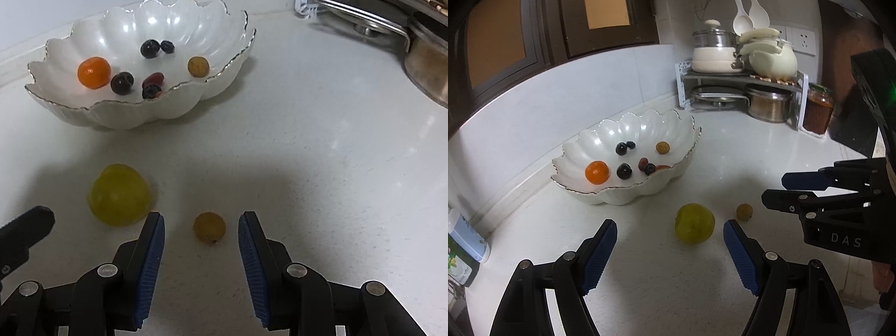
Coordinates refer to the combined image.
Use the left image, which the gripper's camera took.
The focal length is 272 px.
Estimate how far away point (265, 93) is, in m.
0.305
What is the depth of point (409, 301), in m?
0.131
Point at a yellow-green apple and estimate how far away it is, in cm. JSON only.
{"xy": [119, 194], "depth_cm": 17.8}
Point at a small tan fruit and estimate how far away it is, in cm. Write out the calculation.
Pixel: (210, 226)
Edge pixels: (192, 227), (226, 227)
Span in pixels = 226 - 192 = 34 px
Actual span ≈ 2.3 cm
Depth = focal length × actual span / span in pixels = 272 × 2.3 / 34 = 18.4 cm
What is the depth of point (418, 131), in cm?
24.5
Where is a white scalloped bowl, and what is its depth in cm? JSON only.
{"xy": [126, 20], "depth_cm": 38.7}
